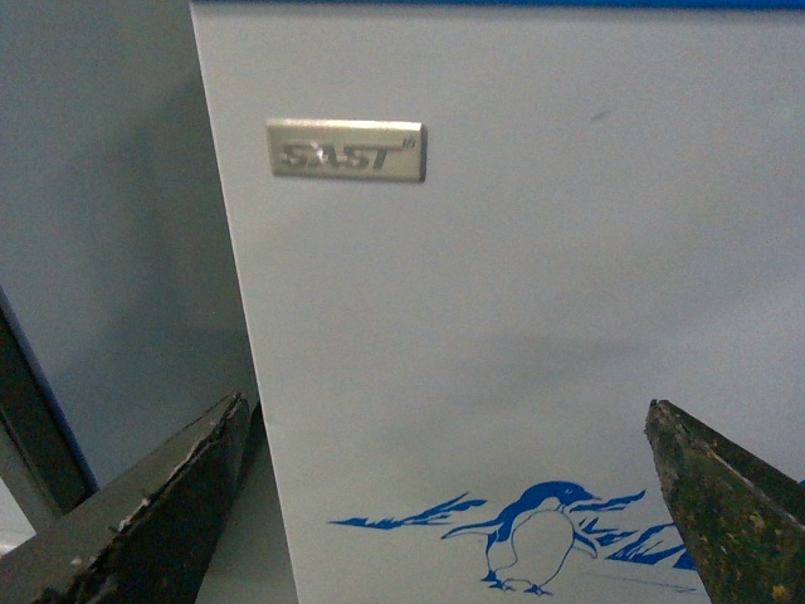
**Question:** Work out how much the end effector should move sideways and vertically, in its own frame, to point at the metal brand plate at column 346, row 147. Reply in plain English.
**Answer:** Aligning the claw with the metal brand plate at column 346, row 147 in the gripper's frame takes 3.3 centimeters left and 2.1 centimeters up.

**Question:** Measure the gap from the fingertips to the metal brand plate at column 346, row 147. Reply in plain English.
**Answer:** Distance from the claw tips to the metal brand plate at column 346, row 147 is estimated at 15.5 centimeters.

